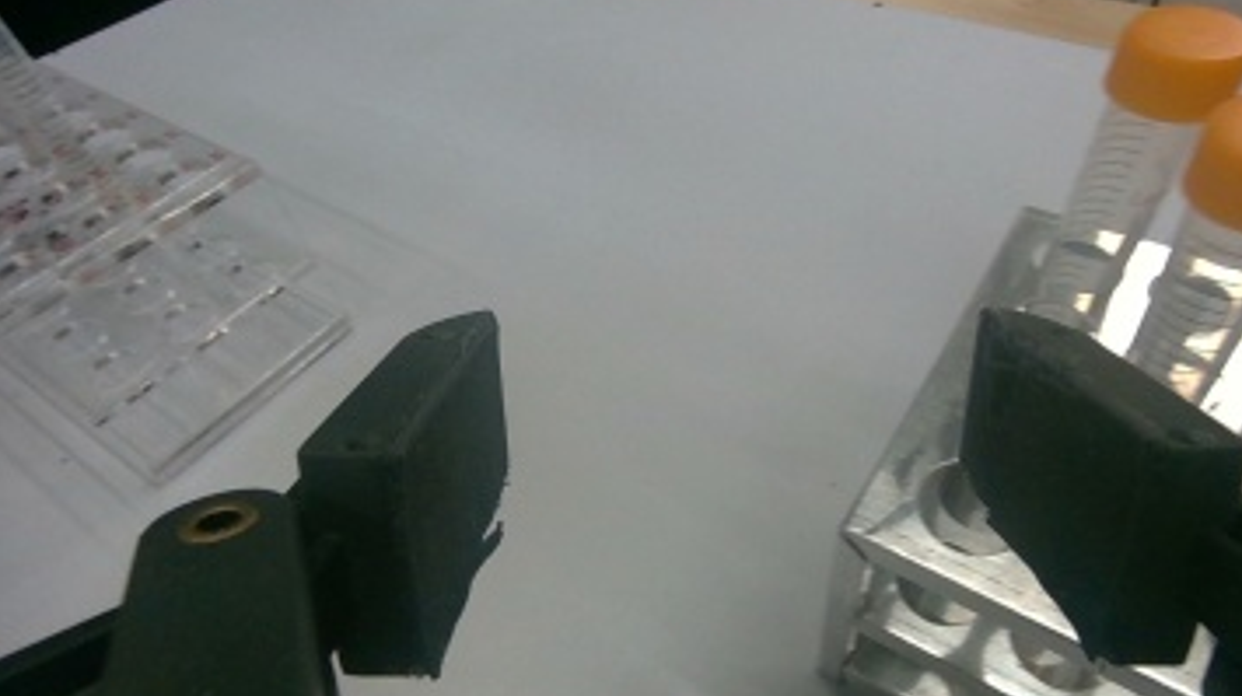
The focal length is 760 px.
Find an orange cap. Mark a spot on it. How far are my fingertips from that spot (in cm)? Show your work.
Where the fingertips would meet: at (741, 414), depth ≈ 11.2 cm
Orange cap: at (1191, 47), depth ≈ 12.2 cm
Forward = object depth − fingertip depth = 12.2 − 11.2 = 1.0 cm
Right of the fingertips ≈ 7.4 cm
Down from the fingertips ≈ -5.9 cm
Total distance = √(forward² + right² + down²) = √(1.0² + 7.4² + (-5.9)²) = 9.5 cm
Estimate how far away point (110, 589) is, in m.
0.21
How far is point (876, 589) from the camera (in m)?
0.14
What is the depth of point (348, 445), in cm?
7.1
